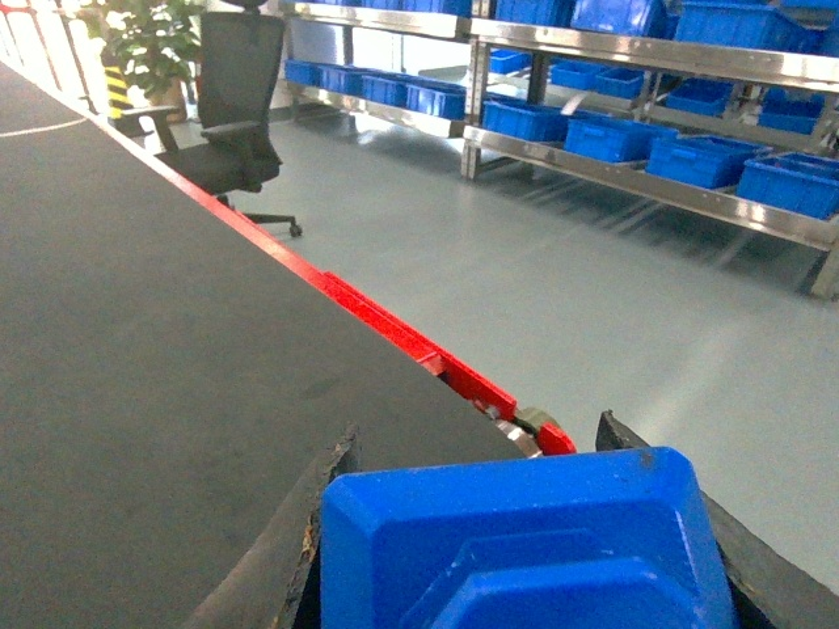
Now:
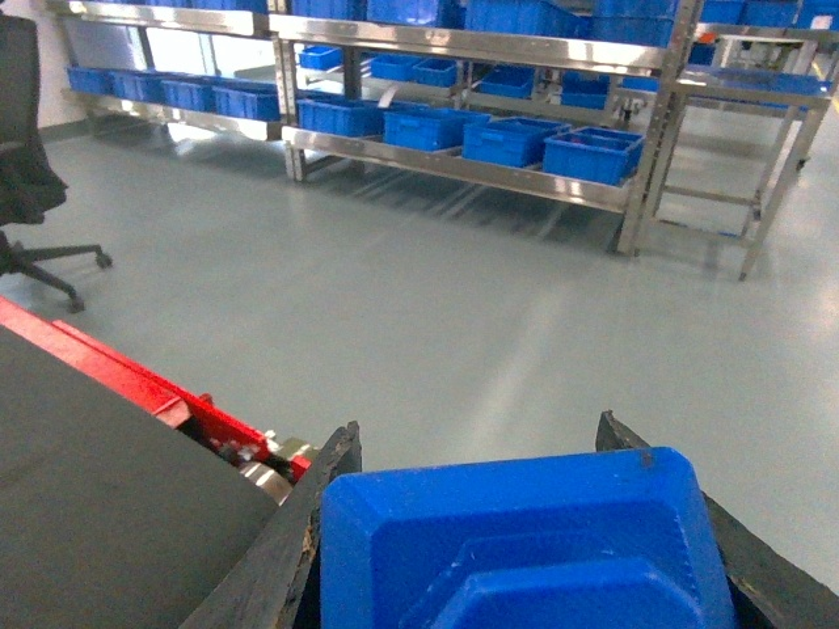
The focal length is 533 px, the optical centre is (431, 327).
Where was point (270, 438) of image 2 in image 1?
[516, 402]
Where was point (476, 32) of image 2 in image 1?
[686, 42]
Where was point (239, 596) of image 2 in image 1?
on the gripper
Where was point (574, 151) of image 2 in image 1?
[779, 177]
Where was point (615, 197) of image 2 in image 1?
[820, 232]
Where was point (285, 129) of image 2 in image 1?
[467, 128]
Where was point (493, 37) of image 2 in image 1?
[704, 49]
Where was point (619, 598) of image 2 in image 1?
on the gripper
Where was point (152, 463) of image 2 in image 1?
[424, 402]
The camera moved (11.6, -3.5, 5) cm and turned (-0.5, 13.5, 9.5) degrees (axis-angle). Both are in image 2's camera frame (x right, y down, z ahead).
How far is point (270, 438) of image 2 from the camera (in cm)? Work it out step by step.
Match in image 1: (516, 402)
Lens distortion: small
Corrected for the turn = (516, 402) rotated by (0.5, -13.5, -9.5) degrees = (401, 392)
Shift in x = 401 - 270 = 131 px
Pixels from centre = 401 - 431 = -30 px
Depth = (focal length * move right - pixels from centre * move ahead) / shift = (533 * 11.6 - (-30) * 5) / 131 = (6182.8 - (-150)) / 131 = 6332.8 / 131 = 48.3 cm
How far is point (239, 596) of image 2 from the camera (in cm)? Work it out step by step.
Match in image 1: it moves with the camera, so can't triangulate
Estimated depth: about 6.1 cm
